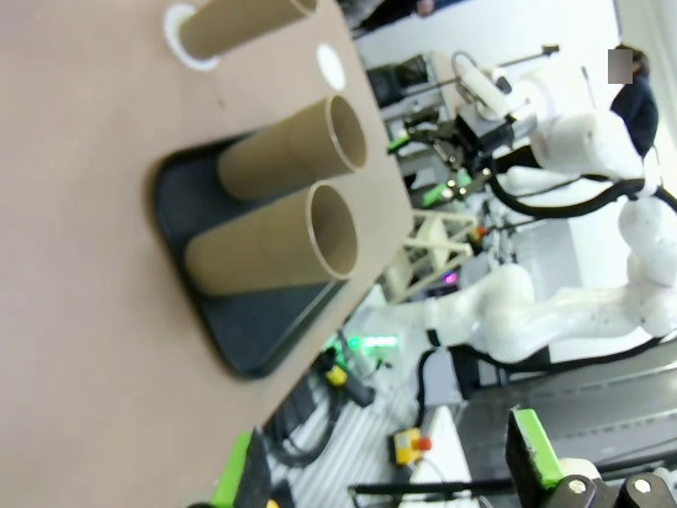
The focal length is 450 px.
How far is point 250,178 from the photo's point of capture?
0.483 meters

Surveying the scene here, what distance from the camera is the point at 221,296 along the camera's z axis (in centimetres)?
47.2

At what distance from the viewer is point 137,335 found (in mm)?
368

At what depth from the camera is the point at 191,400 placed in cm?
40.4

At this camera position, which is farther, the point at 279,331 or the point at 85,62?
the point at 279,331

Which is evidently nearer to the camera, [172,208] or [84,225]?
[84,225]

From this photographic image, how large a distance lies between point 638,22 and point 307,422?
12.072 ft

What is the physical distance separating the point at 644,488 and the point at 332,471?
85.4 cm

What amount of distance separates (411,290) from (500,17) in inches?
75.20

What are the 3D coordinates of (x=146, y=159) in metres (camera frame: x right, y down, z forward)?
(-0.191, -0.094, 0.413)

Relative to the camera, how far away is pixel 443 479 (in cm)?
116.3

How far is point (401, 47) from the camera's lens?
292.6 centimetres

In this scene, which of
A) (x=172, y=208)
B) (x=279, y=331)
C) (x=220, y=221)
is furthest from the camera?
(x=279, y=331)

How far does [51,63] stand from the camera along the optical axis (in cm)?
32.2

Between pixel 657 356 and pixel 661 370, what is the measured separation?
20.7cm

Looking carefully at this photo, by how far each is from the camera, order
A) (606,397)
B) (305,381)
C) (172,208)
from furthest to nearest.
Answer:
1. (606,397)
2. (305,381)
3. (172,208)

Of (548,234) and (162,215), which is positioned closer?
(162,215)

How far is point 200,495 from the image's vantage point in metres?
0.377

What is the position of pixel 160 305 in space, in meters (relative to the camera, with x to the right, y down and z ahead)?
(-0.167, 0.047, 0.400)

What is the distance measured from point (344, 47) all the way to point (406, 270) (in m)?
1.555

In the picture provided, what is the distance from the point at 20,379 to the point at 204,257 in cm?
20.6

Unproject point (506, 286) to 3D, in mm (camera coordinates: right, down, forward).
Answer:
(359, 69, 919)

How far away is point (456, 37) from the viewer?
2.761m
